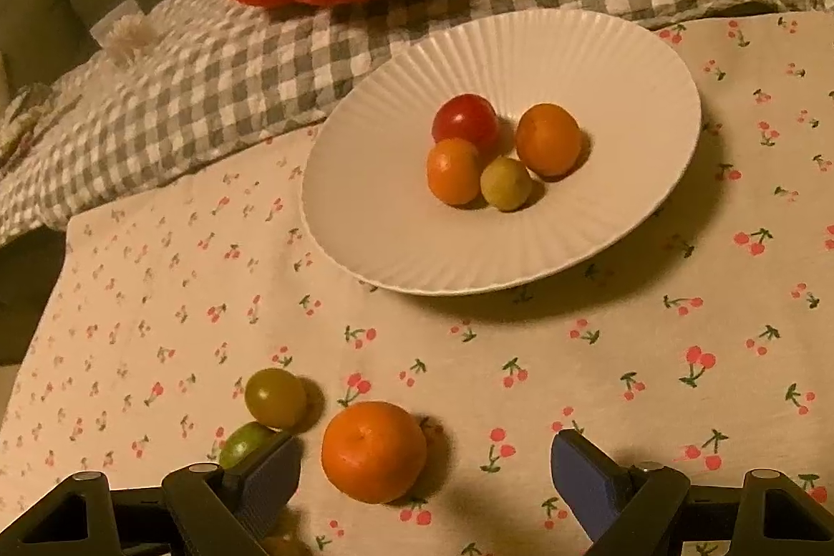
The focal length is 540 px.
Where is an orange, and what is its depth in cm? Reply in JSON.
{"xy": [374, 451], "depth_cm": 19.4}
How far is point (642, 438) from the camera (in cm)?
18.4
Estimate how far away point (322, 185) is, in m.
0.284
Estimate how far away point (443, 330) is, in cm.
24.4
